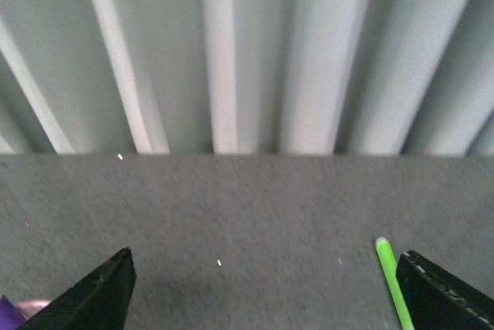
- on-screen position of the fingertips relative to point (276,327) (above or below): Above.
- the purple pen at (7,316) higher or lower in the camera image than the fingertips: Lower.
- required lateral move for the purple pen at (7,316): Left.
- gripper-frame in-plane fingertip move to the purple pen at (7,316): Left 161 millimetres, then down 118 millimetres.
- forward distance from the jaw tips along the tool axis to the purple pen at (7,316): 69 millimetres.
